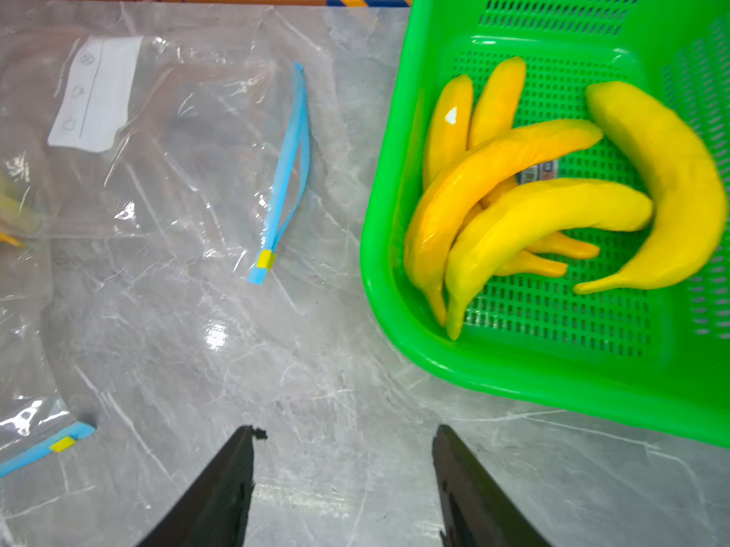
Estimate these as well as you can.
Input: Calling sorted(objects, key=lambda o: o.y) on pixel coordinates with y pointing down, which is first, the blue zip strip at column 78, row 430 or the yellow banana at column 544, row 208?
Output: The yellow banana.
Input: Dragging the mouse pointer from the blue zip strip to the yellow banana in this image, which way would it move, right or left?
Output: Right.
Input: Which way does the yellow banana slide in the picture if it's pulled away from the blue zip strip, right or left?
Output: Right.
